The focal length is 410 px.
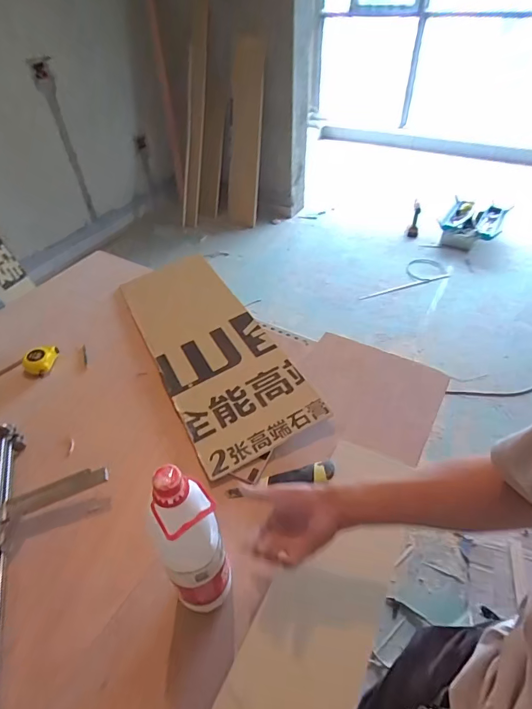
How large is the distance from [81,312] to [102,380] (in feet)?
0.85

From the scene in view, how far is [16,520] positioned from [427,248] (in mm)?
2636

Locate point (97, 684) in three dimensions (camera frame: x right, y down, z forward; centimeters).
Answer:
(-23.1, 45.0, 56.8)

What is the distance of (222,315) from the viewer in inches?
41.22

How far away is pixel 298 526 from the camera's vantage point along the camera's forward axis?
0.57m

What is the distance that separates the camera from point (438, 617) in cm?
124.1

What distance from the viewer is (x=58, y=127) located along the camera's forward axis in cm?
211.7

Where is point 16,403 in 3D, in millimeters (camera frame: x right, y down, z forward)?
(-578, 113, 935)

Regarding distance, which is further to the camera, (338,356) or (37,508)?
(338,356)

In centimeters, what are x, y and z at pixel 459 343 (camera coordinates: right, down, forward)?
(91.3, -5.4, 198.4)

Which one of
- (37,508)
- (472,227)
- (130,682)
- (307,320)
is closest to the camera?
(130,682)

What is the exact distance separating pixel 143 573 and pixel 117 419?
0.35m

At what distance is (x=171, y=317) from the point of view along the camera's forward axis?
1061 mm

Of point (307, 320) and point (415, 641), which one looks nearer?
point (415, 641)

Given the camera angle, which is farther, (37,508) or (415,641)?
(37,508)

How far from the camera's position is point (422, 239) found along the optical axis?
2.68m

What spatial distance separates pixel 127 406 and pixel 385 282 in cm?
187.4

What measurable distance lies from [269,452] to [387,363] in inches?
14.77

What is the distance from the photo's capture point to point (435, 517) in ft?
1.68

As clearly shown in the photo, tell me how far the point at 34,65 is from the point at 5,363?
1740mm

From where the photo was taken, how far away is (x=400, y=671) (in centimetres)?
60.3

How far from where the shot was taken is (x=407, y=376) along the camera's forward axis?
95.2 centimetres

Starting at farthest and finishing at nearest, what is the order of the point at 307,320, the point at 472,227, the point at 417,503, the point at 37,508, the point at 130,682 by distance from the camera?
the point at 472,227 > the point at 307,320 > the point at 37,508 > the point at 130,682 > the point at 417,503
